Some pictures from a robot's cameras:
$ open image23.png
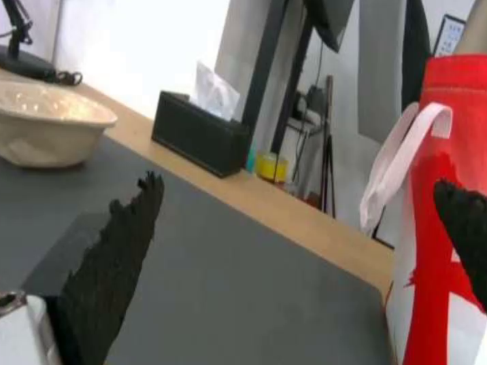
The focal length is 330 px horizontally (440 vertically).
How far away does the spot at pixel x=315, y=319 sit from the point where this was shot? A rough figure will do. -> Maybe 437 mm.
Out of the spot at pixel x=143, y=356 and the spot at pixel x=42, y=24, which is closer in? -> The spot at pixel x=143, y=356, I think.
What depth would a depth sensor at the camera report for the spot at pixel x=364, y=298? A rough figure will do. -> It's roughly 521 mm from the lens.
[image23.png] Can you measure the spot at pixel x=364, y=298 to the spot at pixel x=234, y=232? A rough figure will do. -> approx 232 mm
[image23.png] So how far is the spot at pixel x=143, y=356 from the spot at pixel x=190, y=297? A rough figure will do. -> Roughly 92 mm.
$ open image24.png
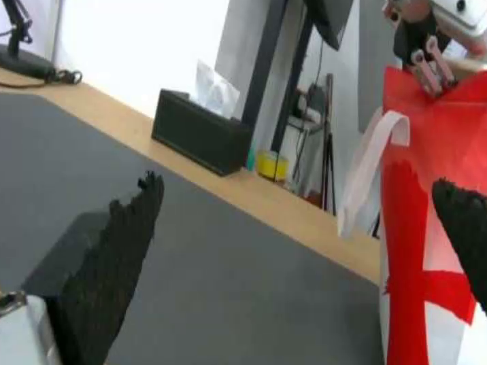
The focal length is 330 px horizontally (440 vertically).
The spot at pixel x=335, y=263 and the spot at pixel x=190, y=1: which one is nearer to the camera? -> That's the spot at pixel x=335, y=263.
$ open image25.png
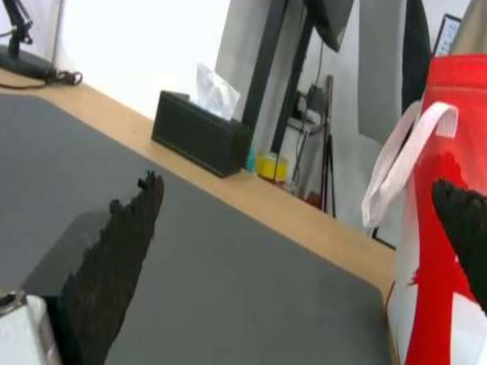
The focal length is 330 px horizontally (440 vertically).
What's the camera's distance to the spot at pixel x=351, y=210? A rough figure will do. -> Looks like 2992 mm.
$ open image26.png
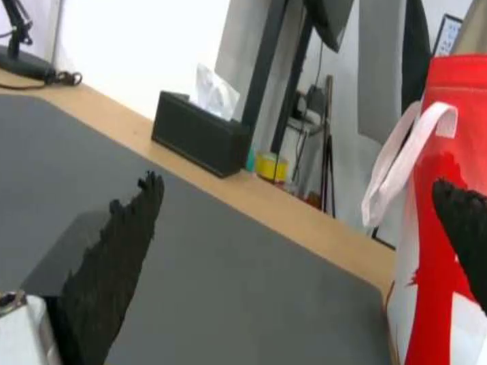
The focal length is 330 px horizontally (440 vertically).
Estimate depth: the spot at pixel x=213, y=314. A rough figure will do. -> I'd estimate 382 mm.
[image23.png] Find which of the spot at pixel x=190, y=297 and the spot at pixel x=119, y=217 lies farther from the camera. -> Looks like the spot at pixel x=190, y=297.
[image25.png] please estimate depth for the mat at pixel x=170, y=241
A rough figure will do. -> About 476 mm from the camera.
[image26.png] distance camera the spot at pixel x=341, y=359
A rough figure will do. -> Maybe 386 mm.
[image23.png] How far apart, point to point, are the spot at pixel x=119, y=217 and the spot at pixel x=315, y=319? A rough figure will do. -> Roughly 383 mm in a straight line.
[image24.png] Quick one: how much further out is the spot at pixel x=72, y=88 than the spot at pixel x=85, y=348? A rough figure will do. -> 883 mm more distance.
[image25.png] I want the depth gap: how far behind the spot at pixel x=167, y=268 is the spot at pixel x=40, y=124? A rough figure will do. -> Estimated 227 mm.
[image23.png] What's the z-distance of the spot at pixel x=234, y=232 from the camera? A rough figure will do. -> I'd say 565 mm.
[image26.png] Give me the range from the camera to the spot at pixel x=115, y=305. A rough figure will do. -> It's 100 mm away.
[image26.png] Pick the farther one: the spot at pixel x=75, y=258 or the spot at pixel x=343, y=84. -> I'd go with the spot at pixel x=343, y=84.
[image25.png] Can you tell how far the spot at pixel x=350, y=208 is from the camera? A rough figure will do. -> 2991 mm from the camera.
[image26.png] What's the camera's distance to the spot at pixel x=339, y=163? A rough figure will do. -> I'd say 2992 mm.
